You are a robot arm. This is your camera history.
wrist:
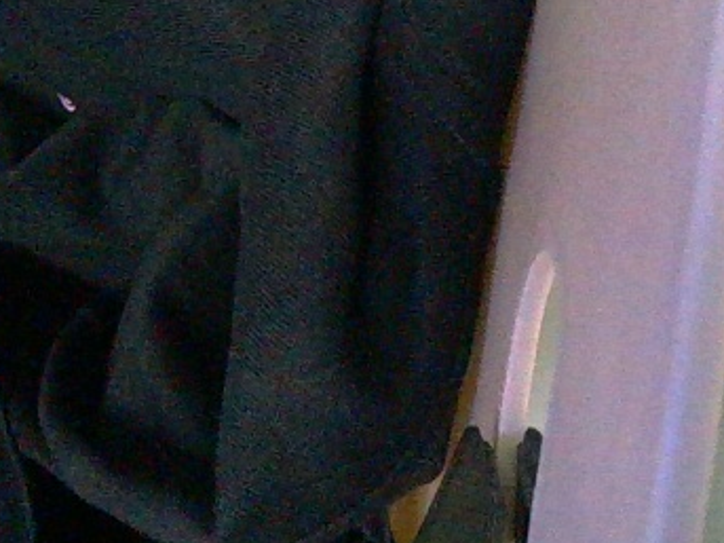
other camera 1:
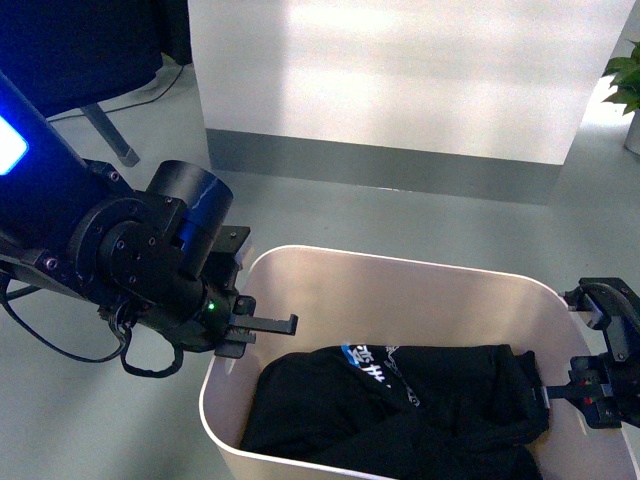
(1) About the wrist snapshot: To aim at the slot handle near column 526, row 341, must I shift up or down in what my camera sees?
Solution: up
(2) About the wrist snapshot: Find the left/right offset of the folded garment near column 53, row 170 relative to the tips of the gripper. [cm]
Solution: 9.9 cm left
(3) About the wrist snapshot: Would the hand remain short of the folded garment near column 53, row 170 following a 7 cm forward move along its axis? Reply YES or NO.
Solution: YES
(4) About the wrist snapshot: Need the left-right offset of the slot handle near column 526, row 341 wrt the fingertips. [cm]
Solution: 0.6 cm right
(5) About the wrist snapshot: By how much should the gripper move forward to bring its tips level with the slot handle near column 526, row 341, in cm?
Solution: about 0.6 cm
